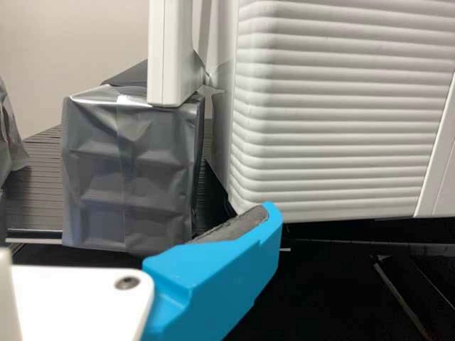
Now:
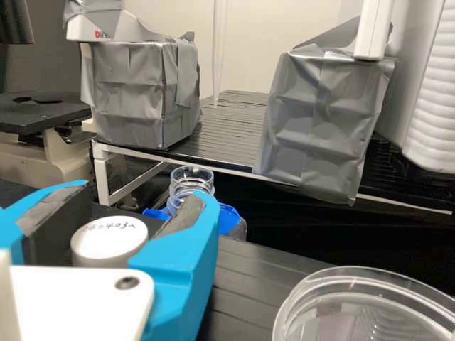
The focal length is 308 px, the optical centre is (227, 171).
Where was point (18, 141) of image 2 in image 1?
out of view
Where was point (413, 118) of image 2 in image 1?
[230, 164]
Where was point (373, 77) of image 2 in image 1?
[177, 124]
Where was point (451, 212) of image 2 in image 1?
[290, 249]
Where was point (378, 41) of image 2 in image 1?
[170, 87]
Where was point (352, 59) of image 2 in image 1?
[149, 105]
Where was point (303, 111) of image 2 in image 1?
[107, 166]
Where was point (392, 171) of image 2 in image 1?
hidden
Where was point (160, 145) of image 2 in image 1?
out of view
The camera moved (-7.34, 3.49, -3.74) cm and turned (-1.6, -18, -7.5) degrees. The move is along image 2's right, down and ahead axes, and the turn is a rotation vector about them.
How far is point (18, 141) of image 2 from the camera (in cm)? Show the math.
In image 1: out of view, so can't triangulate
Depth by eye ~ 45.4 cm
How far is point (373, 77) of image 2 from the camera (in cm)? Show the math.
In image 1: (177, 124)
Lens distortion: small
With the camera's turn undone = (177, 124) rotated by (1.6, 18, 7.5) degrees = (282, 115)
Shift in x = 282 - 373 = -91 px
Pixels from centre = 282 - 227 = 55 px
Depth = (focal length * move right - pixels from centre * move ahead) / shift = (308 * (-7.34) - 55 * (-3.74)) / (-91) = (-2260.72 - (-205.7)) / (-91) = -2055.02 / (-91) = 22.6 cm
